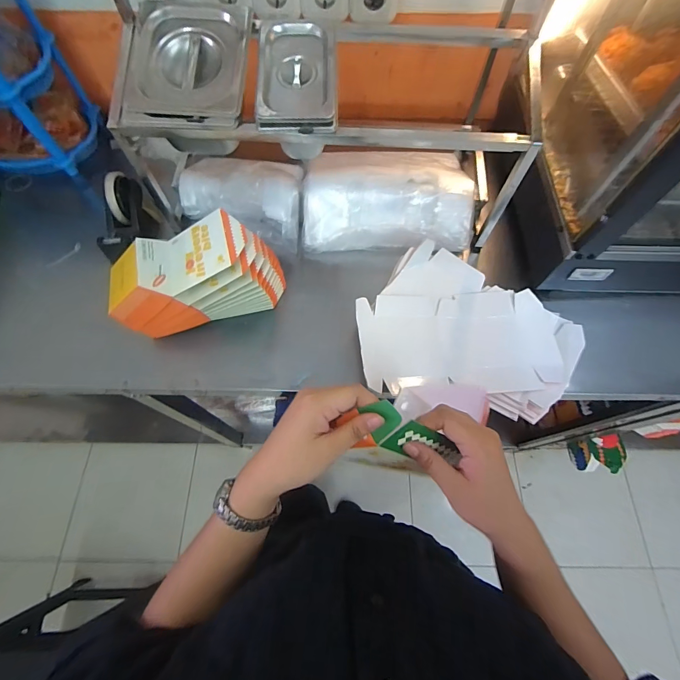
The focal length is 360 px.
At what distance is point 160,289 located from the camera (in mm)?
525

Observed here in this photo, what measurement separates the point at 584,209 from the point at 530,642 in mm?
547

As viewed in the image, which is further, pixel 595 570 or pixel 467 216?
pixel 595 570

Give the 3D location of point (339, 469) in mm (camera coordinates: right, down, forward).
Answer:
(-2, 444, 1230)

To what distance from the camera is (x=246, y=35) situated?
0.50 meters

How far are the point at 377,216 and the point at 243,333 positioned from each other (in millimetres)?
328

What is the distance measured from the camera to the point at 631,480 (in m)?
1.23

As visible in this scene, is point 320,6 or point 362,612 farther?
point 320,6

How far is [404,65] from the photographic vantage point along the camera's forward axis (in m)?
0.74

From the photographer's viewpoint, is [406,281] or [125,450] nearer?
[406,281]

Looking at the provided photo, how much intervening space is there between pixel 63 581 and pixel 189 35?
1.55 metres

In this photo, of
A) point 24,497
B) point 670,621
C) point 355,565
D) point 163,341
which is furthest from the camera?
point 24,497

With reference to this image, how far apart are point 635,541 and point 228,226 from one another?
5.129ft

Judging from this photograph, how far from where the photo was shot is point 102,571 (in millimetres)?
1223

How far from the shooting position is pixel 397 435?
301 mm

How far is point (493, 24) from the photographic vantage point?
2.085 feet

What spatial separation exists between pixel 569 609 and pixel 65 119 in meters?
1.12

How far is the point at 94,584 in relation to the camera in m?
1.14

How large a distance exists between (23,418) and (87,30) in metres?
1.16

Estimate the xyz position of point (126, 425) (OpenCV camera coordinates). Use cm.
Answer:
(-77.1, 30.9, 129.6)

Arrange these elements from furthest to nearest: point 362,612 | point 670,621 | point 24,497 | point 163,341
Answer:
1. point 24,497
2. point 670,621
3. point 163,341
4. point 362,612

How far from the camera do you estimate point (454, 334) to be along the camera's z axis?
59.9 cm

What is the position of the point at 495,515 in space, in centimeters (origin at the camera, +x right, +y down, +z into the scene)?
(12.1, 13.7, 28.1)
